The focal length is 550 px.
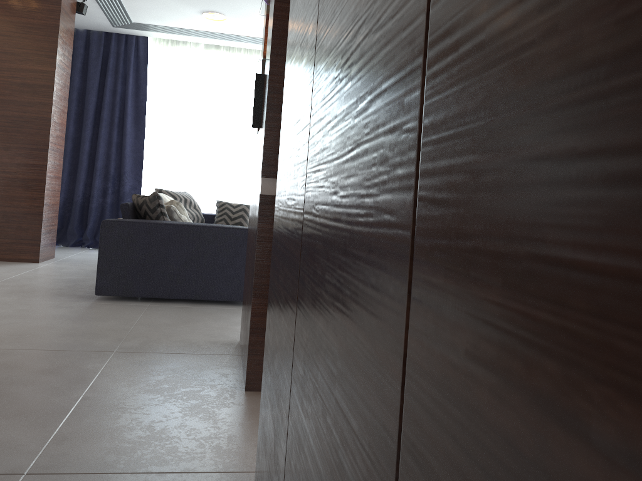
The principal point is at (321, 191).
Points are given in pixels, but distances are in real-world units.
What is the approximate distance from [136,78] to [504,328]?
6.95 meters

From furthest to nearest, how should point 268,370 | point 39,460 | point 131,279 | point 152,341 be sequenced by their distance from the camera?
1. point 131,279
2. point 152,341
3. point 39,460
4. point 268,370

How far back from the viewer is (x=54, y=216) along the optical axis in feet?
17.1

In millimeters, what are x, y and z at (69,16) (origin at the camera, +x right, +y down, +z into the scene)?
(-2363, -1644, 5211)

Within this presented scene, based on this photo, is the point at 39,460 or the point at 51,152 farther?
the point at 51,152

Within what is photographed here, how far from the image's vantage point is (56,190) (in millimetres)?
5198

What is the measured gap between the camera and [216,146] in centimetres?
685

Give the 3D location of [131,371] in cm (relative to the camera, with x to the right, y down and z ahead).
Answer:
(-72, 68, 209)

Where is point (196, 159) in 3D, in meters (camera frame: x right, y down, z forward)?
(-1.52, -0.39, 6.77)

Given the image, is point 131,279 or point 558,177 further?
point 131,279

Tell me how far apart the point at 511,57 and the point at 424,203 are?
116mm

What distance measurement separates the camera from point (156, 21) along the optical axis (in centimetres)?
601

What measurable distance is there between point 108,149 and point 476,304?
682cm

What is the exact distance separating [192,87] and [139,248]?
3.77m

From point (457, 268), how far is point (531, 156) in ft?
0.27

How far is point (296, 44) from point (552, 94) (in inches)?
38.3

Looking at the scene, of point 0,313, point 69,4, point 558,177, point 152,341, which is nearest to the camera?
point 558,177

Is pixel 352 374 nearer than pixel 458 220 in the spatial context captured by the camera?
No

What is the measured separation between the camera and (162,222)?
3.47 m

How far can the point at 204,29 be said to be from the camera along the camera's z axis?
20.2 feet

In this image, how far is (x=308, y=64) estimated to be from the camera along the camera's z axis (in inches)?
36.0

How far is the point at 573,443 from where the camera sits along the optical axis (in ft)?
0.59

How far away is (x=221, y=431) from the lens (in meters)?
1.60
